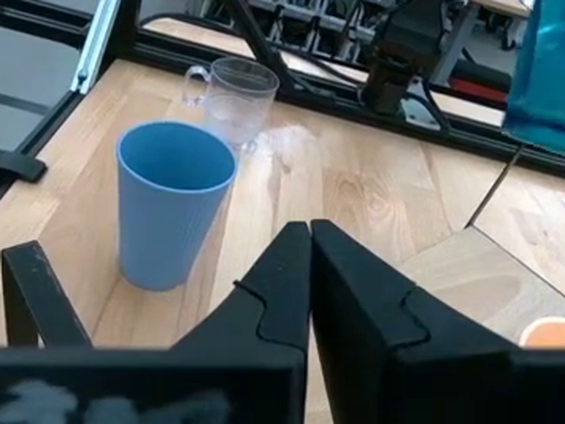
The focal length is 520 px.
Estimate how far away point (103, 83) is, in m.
0.609
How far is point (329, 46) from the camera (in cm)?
237.2
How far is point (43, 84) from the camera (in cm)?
212.3
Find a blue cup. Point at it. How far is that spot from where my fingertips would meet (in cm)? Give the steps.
Where the fingertips would meet: pixel (306, 241), depth ≈ 10.9 cm
Blue cup: pixel (178, 161), depth ≈ 38.6 cm
Ahead = object depth - fingertip depth = 38.6 - 10.9 = 27.7 cm
Right of the fingertips ≈ -6.9 cm
Down from the fingertips ≈ -1.3 cm
Total distance = sqrt(ahead^2 + right^2 + down^2) = sqrt(27.7^2 + (-6.9)^2 + (-1.3)^2) = 28.6 cm
